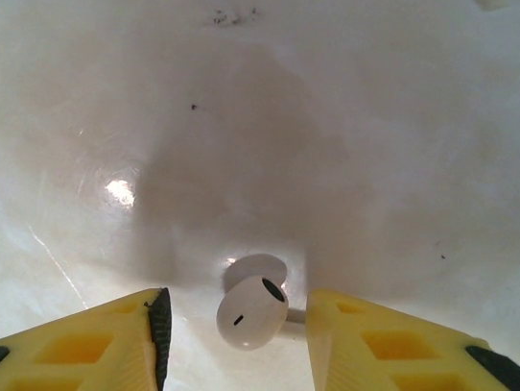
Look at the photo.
1. Give me the range from the camera to the white earbud at x=252, y=309. Use mm. Just the number.
91
2. Compared to 35 mm, is the white earbud at x=252, y=309 wider?
No.
